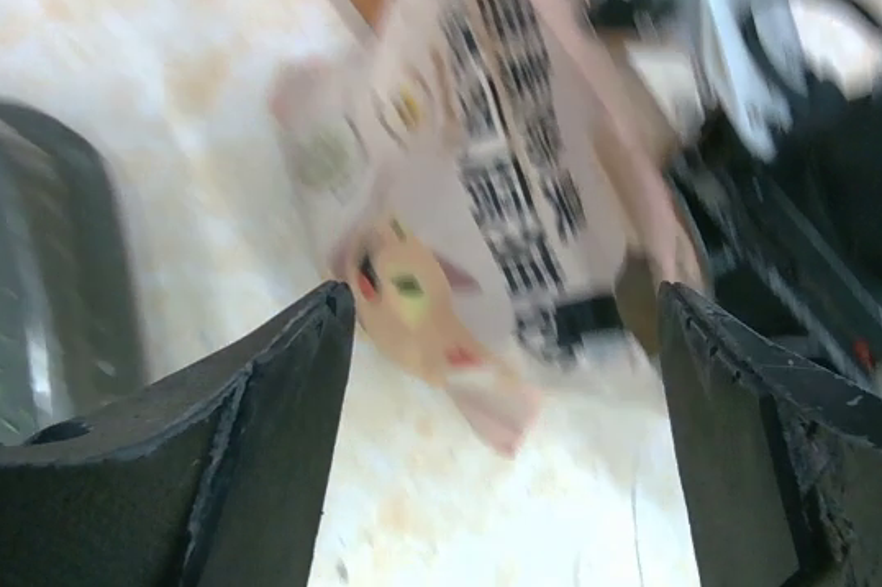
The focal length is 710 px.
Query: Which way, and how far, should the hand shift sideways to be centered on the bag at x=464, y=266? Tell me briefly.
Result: The off-center distance of the bag at x=464, y=266 from the gripper centerline is 1.6 centimeters left.
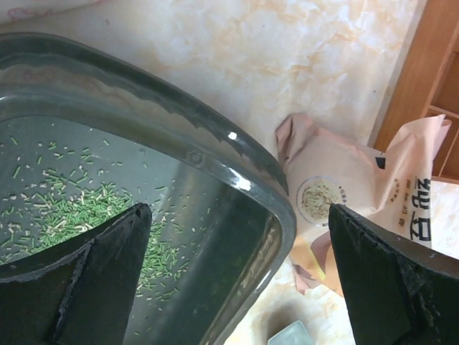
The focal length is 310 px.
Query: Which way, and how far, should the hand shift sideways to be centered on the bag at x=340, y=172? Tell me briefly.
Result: The off-center distance of the bag at x=340, y=172 from the gripper centerline is 9.9 centimeters right.
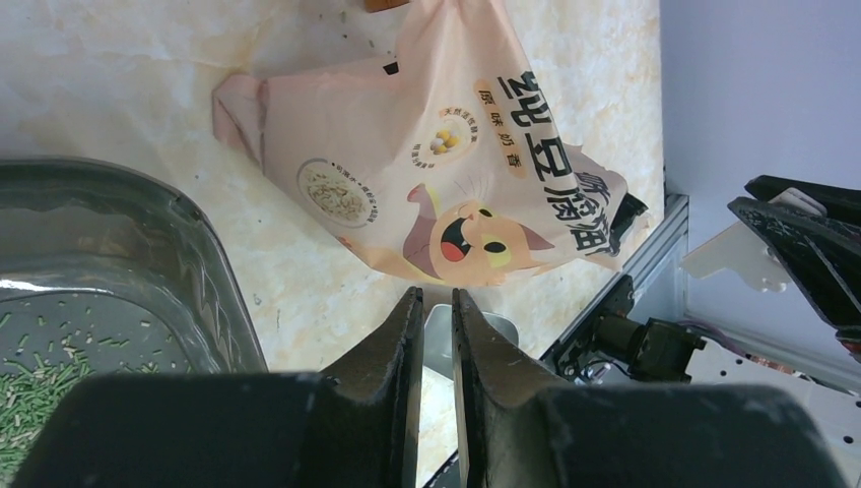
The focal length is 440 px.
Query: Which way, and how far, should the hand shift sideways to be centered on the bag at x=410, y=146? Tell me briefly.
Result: The off-center distance of the bag at x=410, y=146 from the gripper centerline is 1.3 centimeters left.
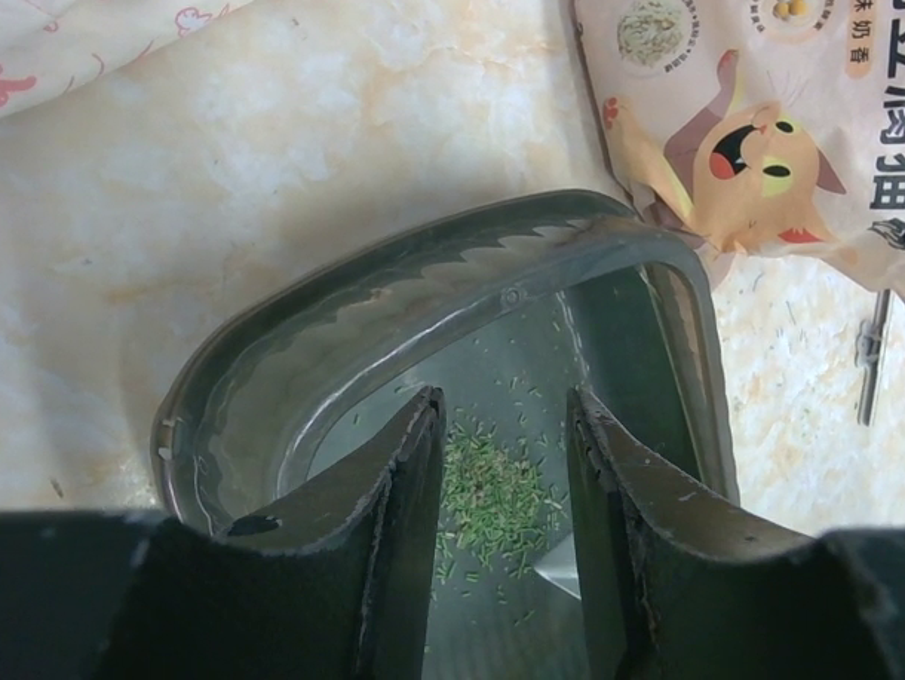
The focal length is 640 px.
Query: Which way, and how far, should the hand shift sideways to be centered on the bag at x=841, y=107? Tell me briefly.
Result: The off-center distance of the bag at x=841, y=107 from the gripper centerline is 16.3 centimeters right.
